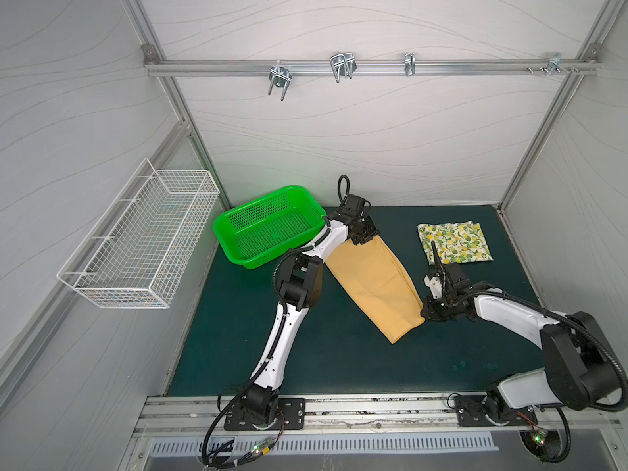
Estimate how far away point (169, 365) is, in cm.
87.1
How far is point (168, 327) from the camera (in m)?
0.87
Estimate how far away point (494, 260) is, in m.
1.06
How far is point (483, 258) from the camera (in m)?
1.06
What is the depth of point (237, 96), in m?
0.92
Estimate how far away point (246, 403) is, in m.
0.65
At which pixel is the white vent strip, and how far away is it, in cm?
(419, 442), 71.7 cm
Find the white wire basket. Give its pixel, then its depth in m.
(158, 223), 0.756 m
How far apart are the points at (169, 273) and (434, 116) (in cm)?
87.8
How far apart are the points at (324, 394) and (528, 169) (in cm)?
106.0
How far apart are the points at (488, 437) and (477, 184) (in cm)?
86.8
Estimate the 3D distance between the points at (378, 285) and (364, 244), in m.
0.15
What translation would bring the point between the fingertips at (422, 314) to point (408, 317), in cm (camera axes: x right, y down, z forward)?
-4.7, 0.5, -1.3
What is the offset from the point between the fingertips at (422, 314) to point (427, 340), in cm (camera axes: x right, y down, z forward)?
0.9, 7.1, -2.5
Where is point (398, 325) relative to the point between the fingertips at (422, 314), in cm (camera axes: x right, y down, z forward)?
-8.0, 2.7, -2.6
